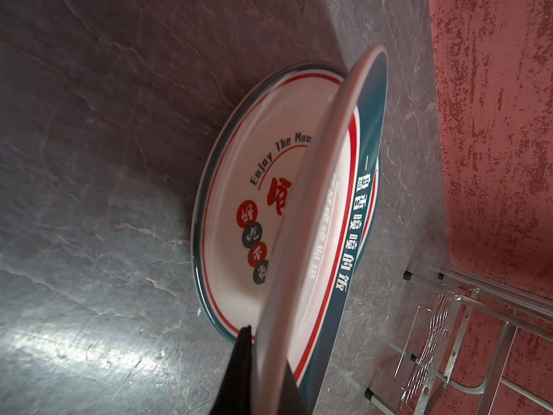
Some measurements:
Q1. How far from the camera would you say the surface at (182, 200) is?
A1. I'd estimate 13.0 cm.

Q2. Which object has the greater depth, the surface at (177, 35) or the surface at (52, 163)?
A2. The surface at (177, 35) is the farther one.

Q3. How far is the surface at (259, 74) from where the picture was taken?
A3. 14.8 cm from the camera.

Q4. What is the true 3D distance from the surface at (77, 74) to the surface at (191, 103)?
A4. That's roughly 4.9 cm.

